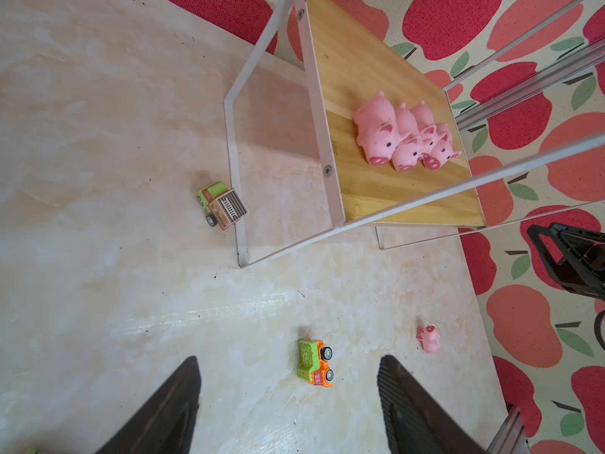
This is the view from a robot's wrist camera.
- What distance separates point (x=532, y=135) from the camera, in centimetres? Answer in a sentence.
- Point (x=532, y=135) is at a depth of 67.0 centimetres.
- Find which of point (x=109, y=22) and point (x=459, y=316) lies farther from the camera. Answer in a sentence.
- When point (x=109, y=22) and point (x=459, y=316) are compared by camera distance, the farther is point (x=459, y=316).
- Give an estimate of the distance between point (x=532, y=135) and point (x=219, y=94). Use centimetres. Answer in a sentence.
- Point (x=219, y=94) lies at a distance from point (x=532, y=135) of about 77.7 centimetres.
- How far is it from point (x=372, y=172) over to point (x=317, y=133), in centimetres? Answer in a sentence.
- Point (x=317, y=133) lies at a distance from point (x=372, y=172) of about 5.3 centimetres.
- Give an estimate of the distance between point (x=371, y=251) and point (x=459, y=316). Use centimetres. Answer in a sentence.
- Measured in 3D, the distance from point (x=371, y=251) to point (x=459, y=316) is 32.8 centimetres.
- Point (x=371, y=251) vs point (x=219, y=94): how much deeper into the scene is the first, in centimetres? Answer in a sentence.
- Along the depth axis, point (x=371, y=251) lies beyond point (x=219, y=94) by 13.1 centimetres.
